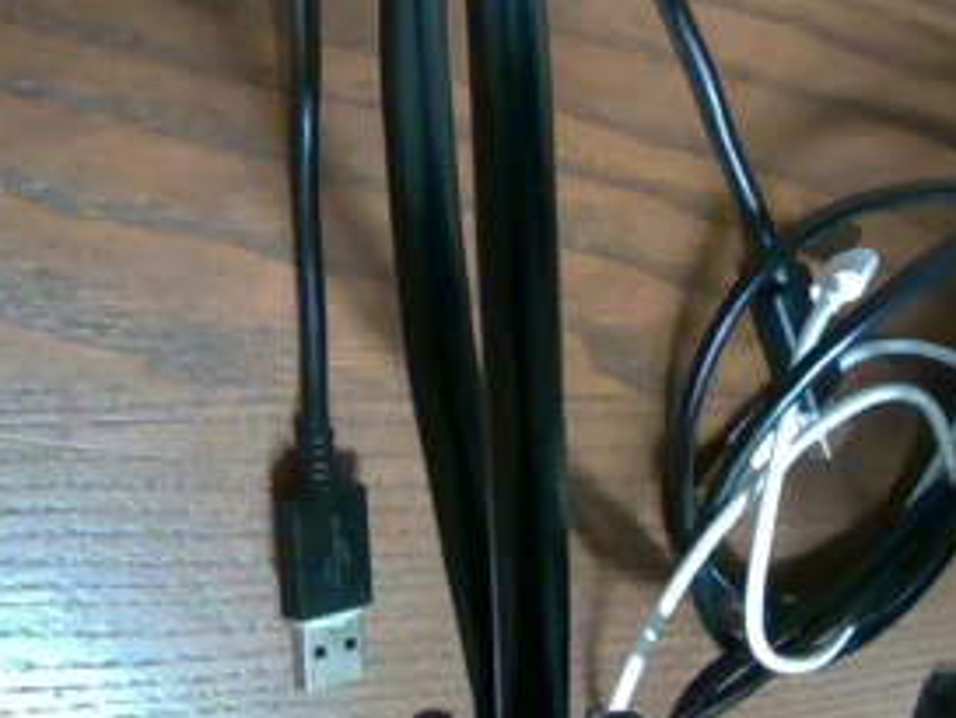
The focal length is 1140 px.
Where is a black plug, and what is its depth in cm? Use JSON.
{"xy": [327, 502], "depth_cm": 19.1}
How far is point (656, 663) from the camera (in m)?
0.238
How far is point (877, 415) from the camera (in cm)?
25.3
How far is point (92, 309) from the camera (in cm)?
17.1
